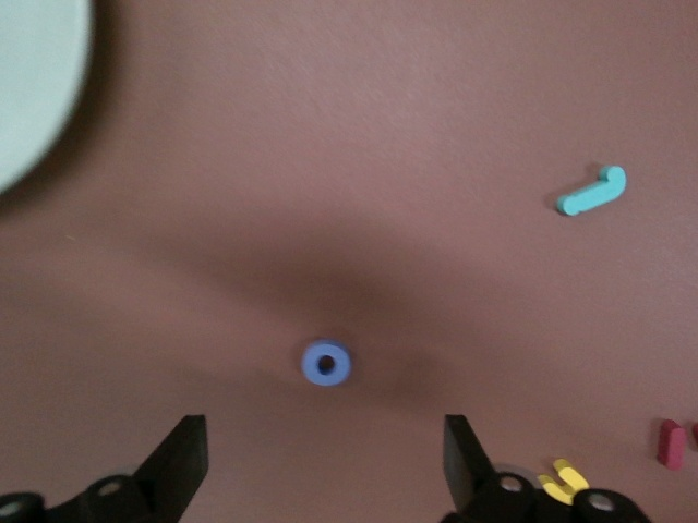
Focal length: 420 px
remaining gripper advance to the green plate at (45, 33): 0.031 meters.
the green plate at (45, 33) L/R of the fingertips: Left.
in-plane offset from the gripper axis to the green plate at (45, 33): Left 0.122 meters, up 0.161 meters.
